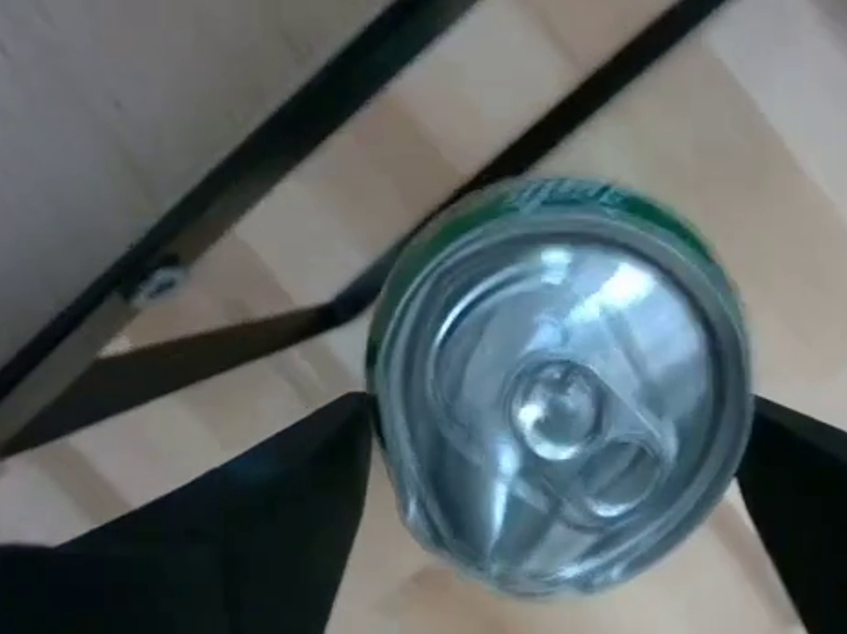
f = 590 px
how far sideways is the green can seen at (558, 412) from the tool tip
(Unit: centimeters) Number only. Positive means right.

-0.3

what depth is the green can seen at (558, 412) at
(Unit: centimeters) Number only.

9.2

